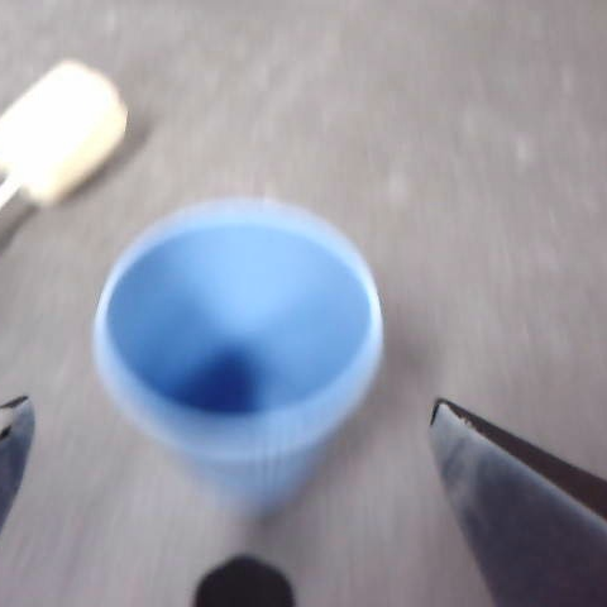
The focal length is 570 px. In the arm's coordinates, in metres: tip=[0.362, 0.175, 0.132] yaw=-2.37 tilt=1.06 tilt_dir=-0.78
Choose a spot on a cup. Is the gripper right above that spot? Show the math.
Cup: at (238, 335)
Going straight down, the gripper lands at: (235, 442)
Error right in the image ≈ 0.001 m
Error up in the image ≈ 0.065 m
Image right, in the arm's axes = (cos(yaw), sin(yaw)) = (cos(-2.37), sin(-2.37)) = (-0.717, -0.697)
Image up, in the arm's axes = (-sin(yaw), cos(yaw)) = (0.697, -0.717)
Move = error right · image right + error up · image up = 0.001 · (-0.717, -0.697) + 0.065 · (0.697, -0.717) = (0.045, -0.047) m
Target = tip + move = (0.362, 0.175) + (0.045, -0.047) = (0.407, 0.128) m
Distance to move = √(0.045² + (-0.047)²) = 0.065 m
Lined up (within 0.02 m)? 0.065 ≥ 0.02, so no
